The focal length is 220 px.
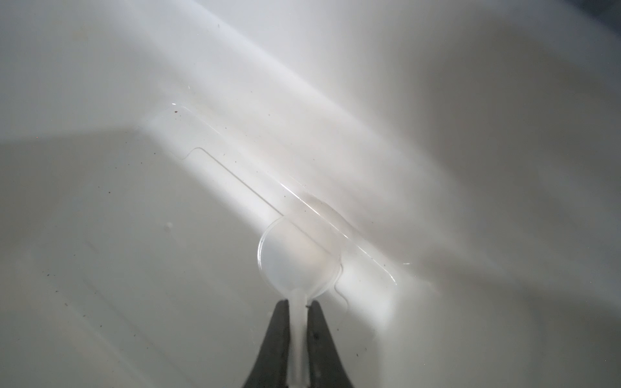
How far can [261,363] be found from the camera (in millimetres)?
63

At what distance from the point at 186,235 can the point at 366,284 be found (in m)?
0.16

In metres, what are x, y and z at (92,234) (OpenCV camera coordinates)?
(-0.175, 0.036, 0.184)

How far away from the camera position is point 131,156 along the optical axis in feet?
0.66

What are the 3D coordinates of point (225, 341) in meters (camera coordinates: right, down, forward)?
(-0.058, 0.113, 0.173)

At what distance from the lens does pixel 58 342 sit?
0.555 ft

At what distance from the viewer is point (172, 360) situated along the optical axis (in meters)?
0.17

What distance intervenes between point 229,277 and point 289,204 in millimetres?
77

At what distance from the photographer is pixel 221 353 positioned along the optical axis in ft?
0.56

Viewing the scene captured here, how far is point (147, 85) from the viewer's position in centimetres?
18.9

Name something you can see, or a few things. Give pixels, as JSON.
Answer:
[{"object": "small clear funnel", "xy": [296, 265]}]

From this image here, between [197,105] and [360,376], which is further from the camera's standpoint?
[197,105]

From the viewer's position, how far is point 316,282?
0.18 meters

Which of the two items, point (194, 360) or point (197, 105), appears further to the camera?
point (197, 105)

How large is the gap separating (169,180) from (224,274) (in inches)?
3.71

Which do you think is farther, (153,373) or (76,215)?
(76,215)

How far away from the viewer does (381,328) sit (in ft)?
0.58

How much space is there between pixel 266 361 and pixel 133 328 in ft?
0.56
